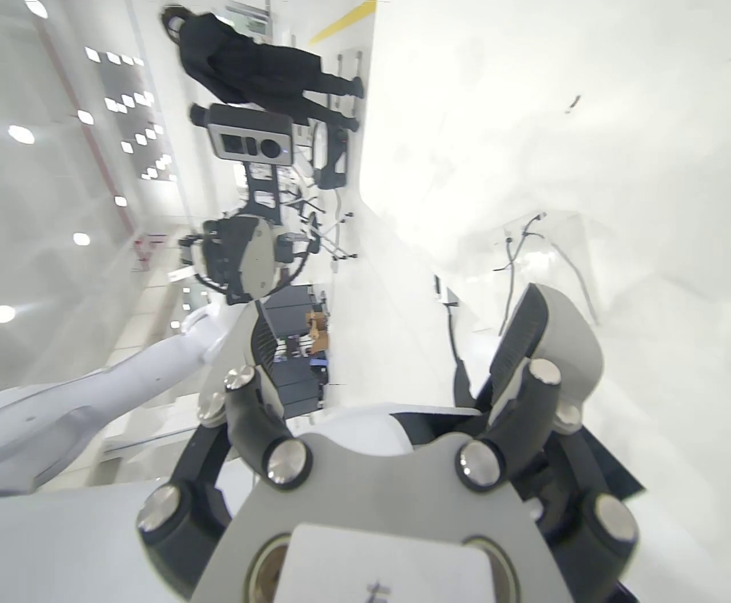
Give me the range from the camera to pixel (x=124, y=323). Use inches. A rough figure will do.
Approximately 208 inches.

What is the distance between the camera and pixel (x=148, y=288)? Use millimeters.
5741 millimeters, roughly.

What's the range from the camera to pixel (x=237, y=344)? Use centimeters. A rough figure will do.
Pixel (x=237, y=344) sits about 9 centimeters away.

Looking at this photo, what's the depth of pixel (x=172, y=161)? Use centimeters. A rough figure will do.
That's 549 centimeters.

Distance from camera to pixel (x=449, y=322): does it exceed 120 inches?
no

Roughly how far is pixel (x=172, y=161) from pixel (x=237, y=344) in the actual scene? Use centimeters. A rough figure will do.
About 754 centimeters, straight-line.

